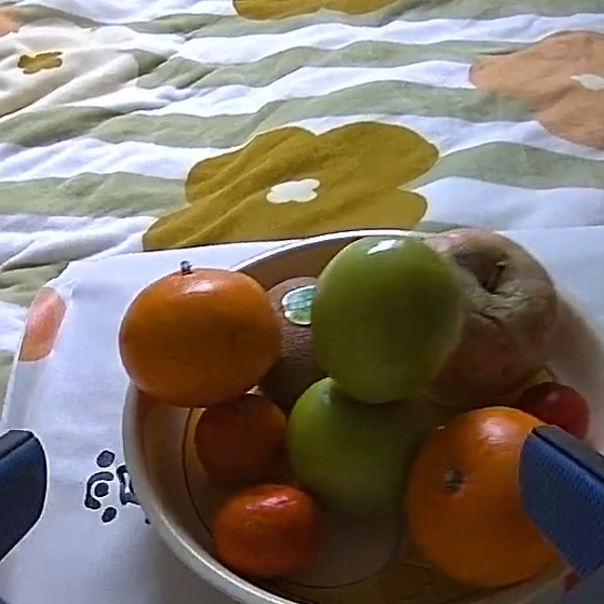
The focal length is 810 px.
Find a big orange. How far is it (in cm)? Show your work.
Position in the image: (200, 335)
Opposite edges: (119, 338), (280, 338)
Size in pixels = 280 − 119 = 161 px
Physical size ≈ 6.0 cm
Depth = focal length × physical size ÷ size in pixels = 810 × 6.0 ÷ 161 = 30.2 cm
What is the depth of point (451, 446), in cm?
24.8
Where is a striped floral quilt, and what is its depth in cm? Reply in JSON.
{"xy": [351, 92], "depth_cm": 92.8}
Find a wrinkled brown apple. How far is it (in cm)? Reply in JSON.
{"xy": [497, 319], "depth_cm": 29.4}
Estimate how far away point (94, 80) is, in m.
1.01
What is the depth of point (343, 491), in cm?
26.9
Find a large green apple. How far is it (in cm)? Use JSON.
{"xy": [386, 319], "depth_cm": 25.9}
